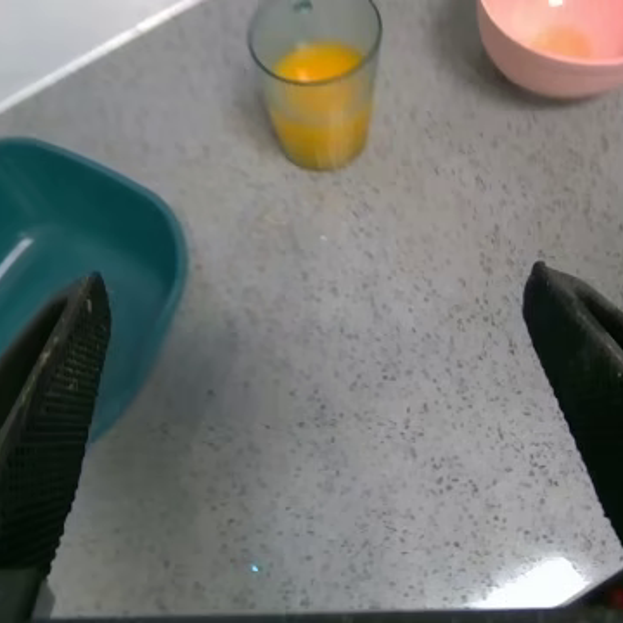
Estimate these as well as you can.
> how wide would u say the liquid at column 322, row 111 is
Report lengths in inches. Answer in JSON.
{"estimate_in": 2.7}
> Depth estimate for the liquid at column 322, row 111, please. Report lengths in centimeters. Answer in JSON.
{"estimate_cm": 36.6}
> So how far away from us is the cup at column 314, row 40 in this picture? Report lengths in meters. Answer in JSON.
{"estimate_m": 0.385}
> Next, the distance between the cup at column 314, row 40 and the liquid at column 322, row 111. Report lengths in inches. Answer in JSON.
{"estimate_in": 2.3}
